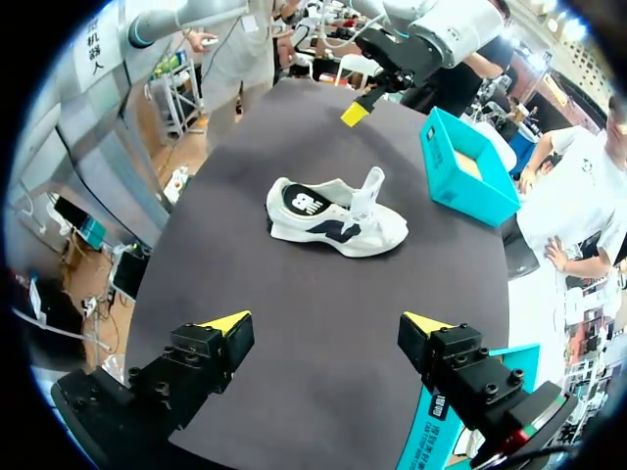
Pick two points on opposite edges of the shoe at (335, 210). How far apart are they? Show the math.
Real size ≈ 13.7 cm
Edges: (332, 180), (340, 251)
Apparent size = sqrt((340 - 332)^2 + (251 - 180)^2) = 71 px
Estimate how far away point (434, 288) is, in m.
0.418
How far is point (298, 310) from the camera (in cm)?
35.9
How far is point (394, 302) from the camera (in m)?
0.393
